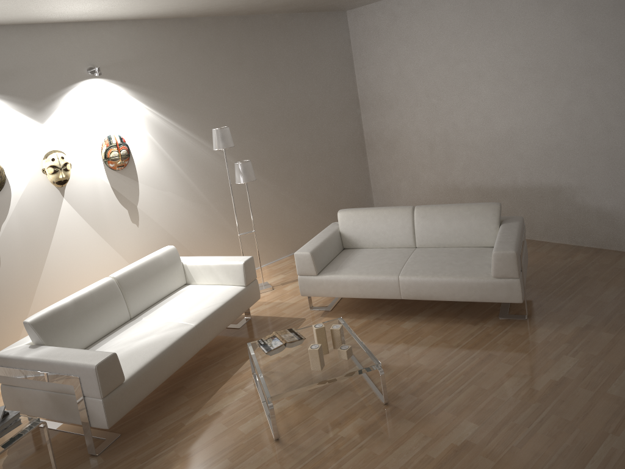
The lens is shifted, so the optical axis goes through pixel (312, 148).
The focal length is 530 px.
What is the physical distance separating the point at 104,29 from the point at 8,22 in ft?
2.65

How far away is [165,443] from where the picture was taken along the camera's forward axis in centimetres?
314

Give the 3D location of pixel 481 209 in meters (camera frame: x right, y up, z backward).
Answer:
(1.41, -0.51, -4.46)

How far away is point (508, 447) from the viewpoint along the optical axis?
8.81ft

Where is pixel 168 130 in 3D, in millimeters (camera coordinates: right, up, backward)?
(-1430, 185, -5316)

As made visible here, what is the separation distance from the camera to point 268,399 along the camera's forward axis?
300cm

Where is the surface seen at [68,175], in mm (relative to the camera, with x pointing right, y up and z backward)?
(-2106, -230, -4615)

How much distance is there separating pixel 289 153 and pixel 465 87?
6.98ft

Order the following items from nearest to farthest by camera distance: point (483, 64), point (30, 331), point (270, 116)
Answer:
1. point (30, 331)
2. point (483, 64)
3. point (270, 116)

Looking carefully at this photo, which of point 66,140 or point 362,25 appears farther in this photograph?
point 362,25

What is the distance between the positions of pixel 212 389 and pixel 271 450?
841 mm

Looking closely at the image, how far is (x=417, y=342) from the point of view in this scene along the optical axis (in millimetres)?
3842

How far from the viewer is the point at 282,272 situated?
18.8 feet

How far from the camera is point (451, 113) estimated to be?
602 cm

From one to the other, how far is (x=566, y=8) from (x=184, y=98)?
147 inches

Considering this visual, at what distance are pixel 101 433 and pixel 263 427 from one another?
1053mm

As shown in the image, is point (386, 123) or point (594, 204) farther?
point (386, 123)

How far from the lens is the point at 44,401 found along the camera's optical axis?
3.23 meters

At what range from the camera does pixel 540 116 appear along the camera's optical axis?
5249 mm

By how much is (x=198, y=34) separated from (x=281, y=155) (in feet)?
5.40

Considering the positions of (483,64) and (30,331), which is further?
(483,64)

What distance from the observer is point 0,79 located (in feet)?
14.3

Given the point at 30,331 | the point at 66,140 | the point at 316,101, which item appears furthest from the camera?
the point at 316,101
